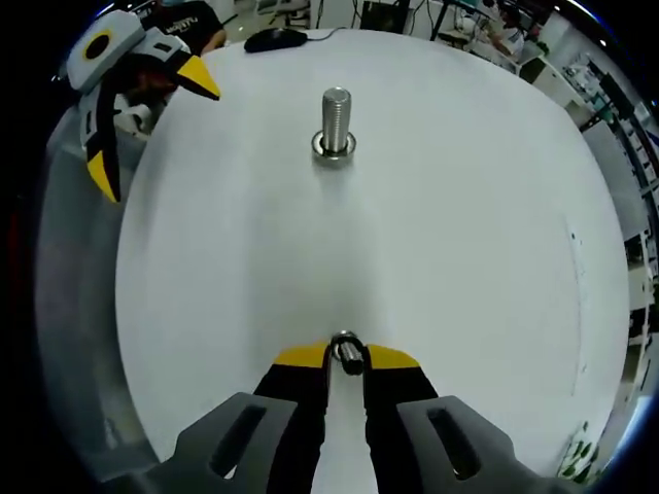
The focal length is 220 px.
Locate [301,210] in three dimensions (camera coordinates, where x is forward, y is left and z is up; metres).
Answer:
(0.164, 0.028, 0.031)

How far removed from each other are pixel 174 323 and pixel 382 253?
0.179m

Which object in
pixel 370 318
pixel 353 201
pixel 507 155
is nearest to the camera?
pixel 370 318

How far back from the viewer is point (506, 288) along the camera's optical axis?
155mm

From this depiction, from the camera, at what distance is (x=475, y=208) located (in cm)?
17.3

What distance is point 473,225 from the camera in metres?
0.168

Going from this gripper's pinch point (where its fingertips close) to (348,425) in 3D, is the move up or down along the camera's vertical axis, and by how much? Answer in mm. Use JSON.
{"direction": "down", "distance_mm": 68}

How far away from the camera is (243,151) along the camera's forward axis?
6.94 inches

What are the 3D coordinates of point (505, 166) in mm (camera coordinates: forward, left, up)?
(192, -201, 103)

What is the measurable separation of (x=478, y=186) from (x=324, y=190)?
0.152 metres

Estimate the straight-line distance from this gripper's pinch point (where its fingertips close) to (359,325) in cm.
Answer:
2.5

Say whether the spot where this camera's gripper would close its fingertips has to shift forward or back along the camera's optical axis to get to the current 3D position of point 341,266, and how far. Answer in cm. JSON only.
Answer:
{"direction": "forward", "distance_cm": 2.9}

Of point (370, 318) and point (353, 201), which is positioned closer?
point (370, 318)

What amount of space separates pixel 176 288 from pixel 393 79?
0.340 metres

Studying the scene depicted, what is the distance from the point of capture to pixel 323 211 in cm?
16.4

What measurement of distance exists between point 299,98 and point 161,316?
259 mm

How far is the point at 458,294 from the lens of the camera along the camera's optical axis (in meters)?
0.153

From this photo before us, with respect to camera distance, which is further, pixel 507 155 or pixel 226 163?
pixel 507 155

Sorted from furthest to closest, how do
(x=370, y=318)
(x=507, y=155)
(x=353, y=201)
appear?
(x=507, y=155) → (x=353, y=201) → (x=370, y=318)

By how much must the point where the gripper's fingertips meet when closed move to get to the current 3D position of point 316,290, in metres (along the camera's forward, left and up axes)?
(0.024, 0.019, 0.035)

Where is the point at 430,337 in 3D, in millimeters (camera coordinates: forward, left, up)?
(144, -69, -64)

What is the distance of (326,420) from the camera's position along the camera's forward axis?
0.412 feet

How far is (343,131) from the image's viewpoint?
5.52 inches

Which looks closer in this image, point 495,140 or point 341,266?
point 341,266

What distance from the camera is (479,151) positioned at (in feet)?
0.632

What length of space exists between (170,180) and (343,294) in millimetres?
205

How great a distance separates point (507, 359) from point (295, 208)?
234 mm
